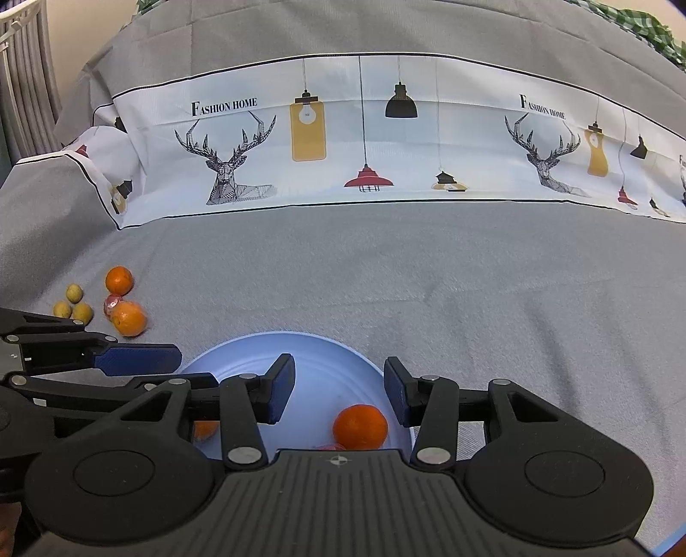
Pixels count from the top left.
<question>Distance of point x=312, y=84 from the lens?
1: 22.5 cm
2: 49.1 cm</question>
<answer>2</answer>
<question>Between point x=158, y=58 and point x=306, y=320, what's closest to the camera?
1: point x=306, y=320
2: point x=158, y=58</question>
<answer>1</answer>
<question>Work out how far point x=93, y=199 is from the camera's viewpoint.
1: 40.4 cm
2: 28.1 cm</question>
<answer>1</answer>
